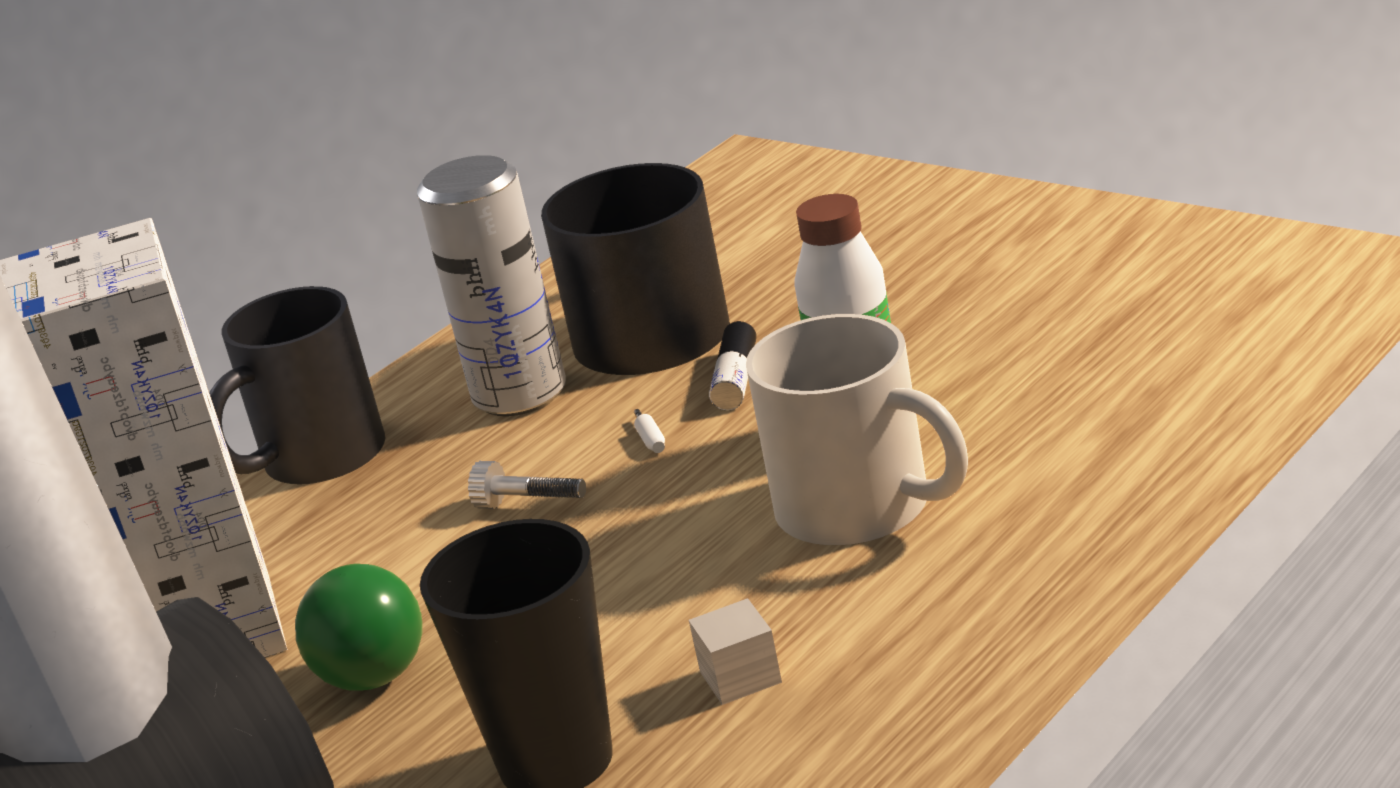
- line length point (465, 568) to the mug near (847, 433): 20 centimetres
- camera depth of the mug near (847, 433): 102 centimetres
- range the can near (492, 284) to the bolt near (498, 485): 11 centimetres
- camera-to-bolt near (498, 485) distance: 112 centimetres
